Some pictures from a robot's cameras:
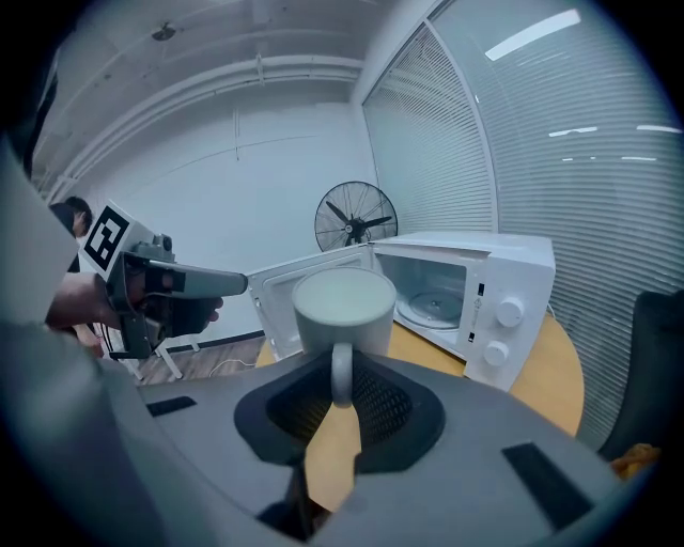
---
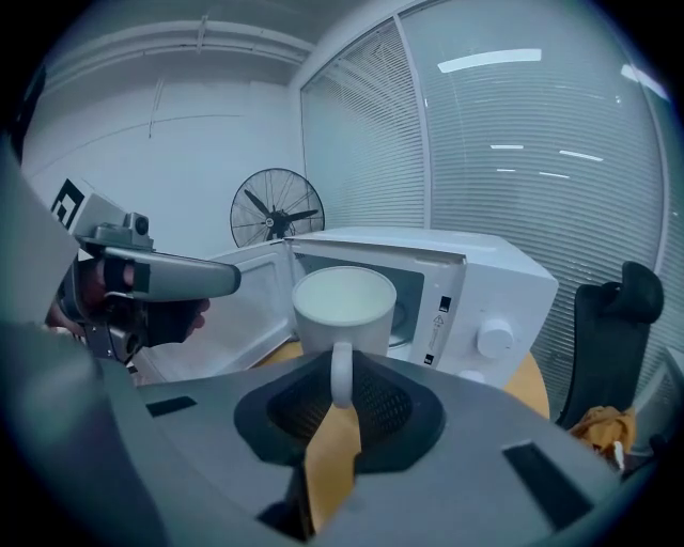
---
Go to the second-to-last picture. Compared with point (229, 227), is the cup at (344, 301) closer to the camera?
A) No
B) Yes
B) Yes
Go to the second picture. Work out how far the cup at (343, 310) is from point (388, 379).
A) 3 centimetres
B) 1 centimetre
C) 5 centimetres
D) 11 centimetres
C) 5 centimetres
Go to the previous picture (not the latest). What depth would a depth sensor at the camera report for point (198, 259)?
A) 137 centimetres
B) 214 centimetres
A) 137 centimetres
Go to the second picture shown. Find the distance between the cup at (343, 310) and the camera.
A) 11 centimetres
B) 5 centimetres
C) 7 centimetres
A) 11 centimetres
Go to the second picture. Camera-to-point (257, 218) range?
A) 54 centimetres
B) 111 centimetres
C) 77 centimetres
B) 111 centimetres
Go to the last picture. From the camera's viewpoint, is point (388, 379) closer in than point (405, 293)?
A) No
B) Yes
B) Yes
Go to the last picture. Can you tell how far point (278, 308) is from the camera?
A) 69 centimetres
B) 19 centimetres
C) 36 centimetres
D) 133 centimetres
C) 36 centimetres
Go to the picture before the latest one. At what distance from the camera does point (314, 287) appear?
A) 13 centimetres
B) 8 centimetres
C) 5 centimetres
A) 13 centimetres
